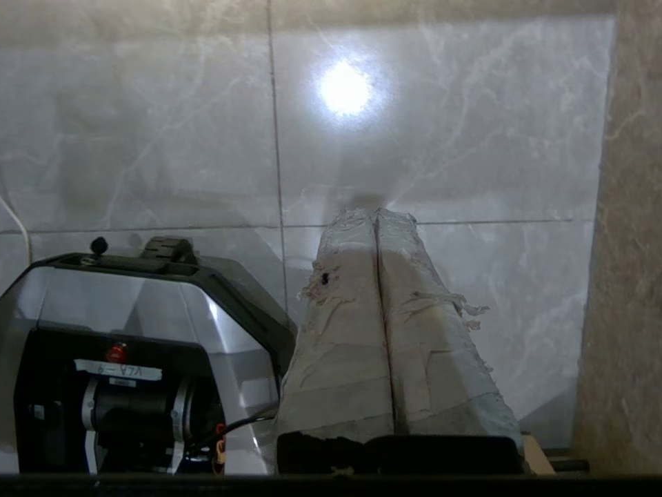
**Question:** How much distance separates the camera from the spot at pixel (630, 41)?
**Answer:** 67.7 centimeters

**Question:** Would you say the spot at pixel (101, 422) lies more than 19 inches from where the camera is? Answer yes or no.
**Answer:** Yes

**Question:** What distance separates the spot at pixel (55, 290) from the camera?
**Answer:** 60.6 centimeters

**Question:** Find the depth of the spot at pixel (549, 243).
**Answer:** 80.6 centimeters

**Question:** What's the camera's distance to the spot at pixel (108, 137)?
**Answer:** 79.6 centimeters

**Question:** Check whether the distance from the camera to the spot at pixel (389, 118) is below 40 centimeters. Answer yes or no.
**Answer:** No

